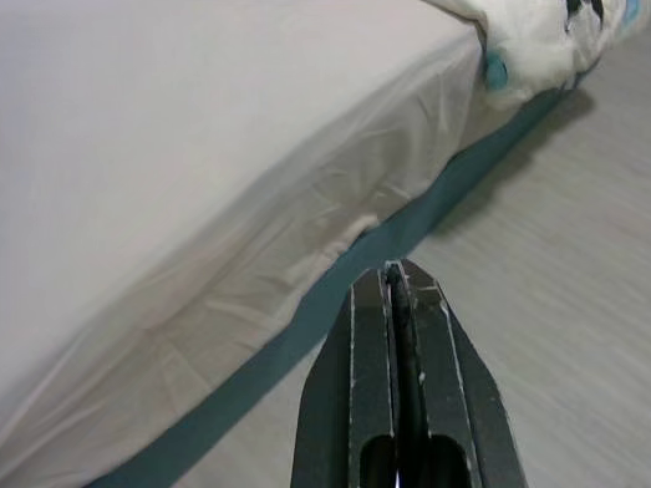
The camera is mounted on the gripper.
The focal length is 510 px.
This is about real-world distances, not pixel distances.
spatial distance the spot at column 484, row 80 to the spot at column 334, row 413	84 cm
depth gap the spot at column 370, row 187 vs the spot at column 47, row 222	18 cm
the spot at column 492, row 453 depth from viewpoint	7 cm
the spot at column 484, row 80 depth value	81 cm
